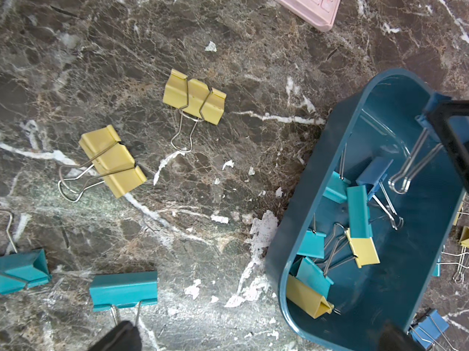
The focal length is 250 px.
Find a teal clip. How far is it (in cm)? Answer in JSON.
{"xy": [120, 291], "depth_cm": 20.6}
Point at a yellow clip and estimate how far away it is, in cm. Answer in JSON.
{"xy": [302, 295], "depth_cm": 23.8}
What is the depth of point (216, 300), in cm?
25.1
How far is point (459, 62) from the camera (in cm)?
33.5
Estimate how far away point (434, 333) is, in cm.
34.8
